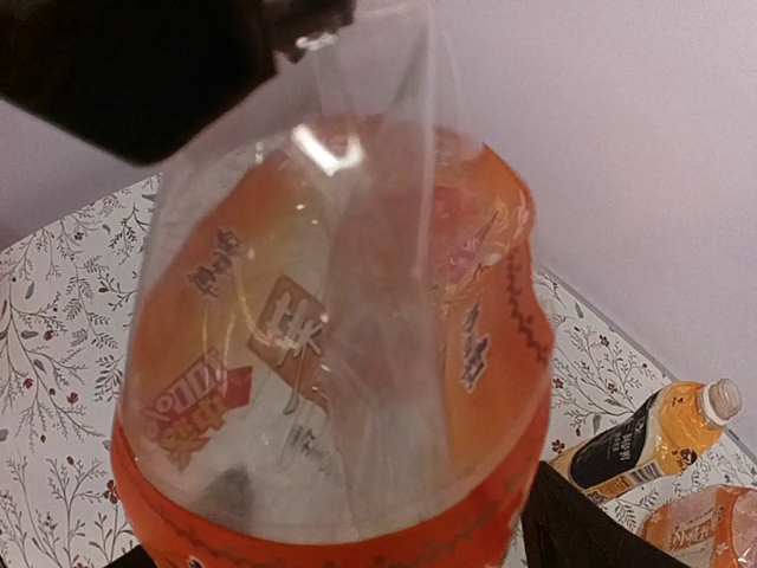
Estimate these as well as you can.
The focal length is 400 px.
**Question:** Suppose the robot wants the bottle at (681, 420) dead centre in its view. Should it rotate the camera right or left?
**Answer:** Right

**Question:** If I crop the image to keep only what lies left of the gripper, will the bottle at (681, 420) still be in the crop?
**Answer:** No

